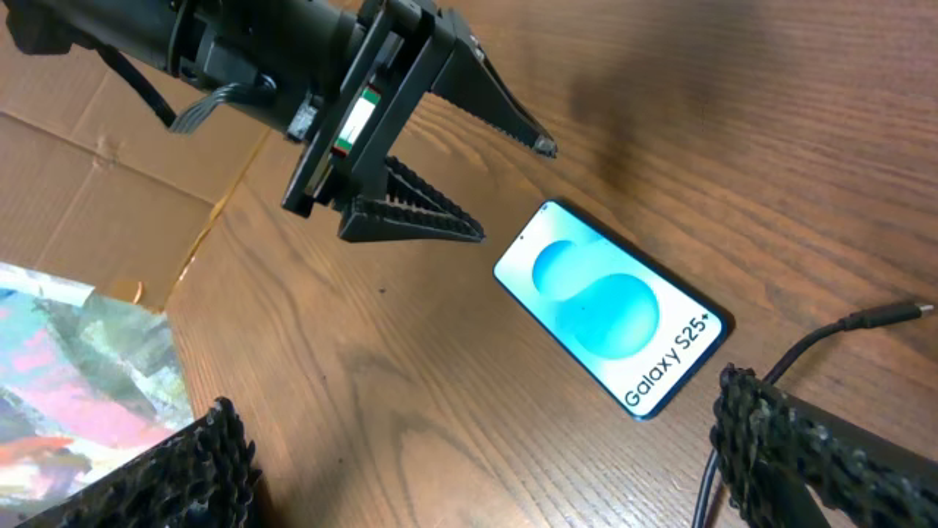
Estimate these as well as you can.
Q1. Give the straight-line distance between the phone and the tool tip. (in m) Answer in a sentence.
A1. The Euclidean distance from the gripper fingertips to the phone is 0.214 m.

